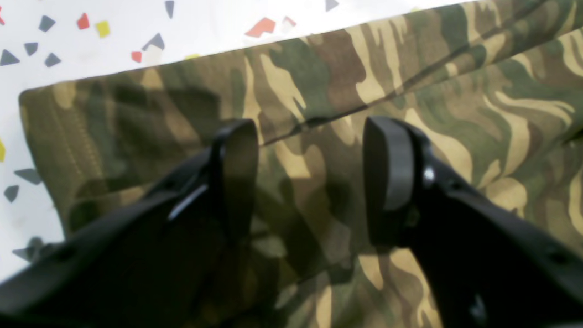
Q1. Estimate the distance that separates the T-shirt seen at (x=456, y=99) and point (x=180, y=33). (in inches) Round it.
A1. 6 in

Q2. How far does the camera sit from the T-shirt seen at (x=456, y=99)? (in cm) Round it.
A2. 15 cm

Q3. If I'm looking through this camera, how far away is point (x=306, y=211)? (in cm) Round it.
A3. 13 cm

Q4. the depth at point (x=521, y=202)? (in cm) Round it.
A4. 14 cm

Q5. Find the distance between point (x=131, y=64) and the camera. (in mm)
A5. 156 mm

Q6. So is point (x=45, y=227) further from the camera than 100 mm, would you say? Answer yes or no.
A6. Yes

